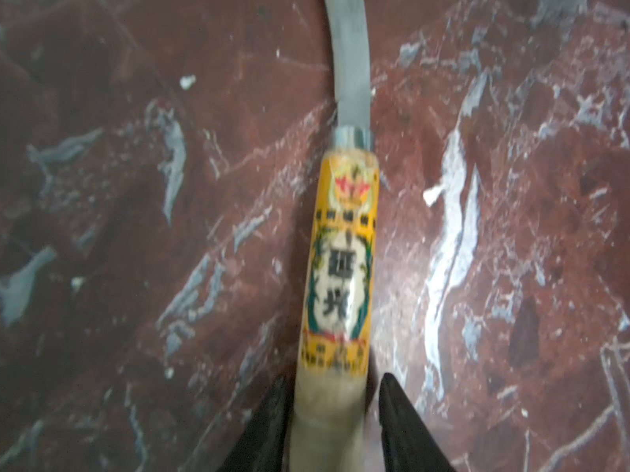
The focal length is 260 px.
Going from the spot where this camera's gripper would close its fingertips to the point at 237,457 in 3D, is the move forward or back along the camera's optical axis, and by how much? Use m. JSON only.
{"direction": "back", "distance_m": 0.032}

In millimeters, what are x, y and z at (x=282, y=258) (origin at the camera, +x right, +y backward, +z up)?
(-12, -101, -8)

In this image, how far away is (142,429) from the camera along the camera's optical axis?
9.7 centimetres

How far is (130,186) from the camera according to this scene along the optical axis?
98 millimetres

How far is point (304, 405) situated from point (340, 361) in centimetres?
1.7

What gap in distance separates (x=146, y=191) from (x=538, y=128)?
161mm

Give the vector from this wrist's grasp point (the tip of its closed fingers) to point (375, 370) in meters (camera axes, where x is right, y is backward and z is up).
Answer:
(0.017, -0.008, 0.001)

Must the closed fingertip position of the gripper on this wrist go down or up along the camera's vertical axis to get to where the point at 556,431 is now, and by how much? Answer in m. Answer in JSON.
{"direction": "down", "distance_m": 0.030}

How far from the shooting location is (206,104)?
100 millimetres

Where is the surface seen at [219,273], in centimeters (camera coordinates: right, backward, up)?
(-3.4, -9.9, -1.3)

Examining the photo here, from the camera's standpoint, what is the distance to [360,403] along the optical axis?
8.3 cm

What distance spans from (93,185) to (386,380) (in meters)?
0.118

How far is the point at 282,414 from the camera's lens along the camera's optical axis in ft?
0.272

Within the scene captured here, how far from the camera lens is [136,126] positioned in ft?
0.323

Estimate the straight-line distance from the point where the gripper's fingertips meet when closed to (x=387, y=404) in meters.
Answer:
0.022

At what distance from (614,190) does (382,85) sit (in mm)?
117

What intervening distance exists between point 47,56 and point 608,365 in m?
0.251

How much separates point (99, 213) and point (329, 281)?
0.273ft

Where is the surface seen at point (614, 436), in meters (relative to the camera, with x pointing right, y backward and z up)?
(0.136, -0.110, -0.085)

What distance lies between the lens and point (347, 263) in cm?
8.1

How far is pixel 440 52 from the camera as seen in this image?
107mm

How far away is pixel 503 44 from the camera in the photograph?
0.109 meters
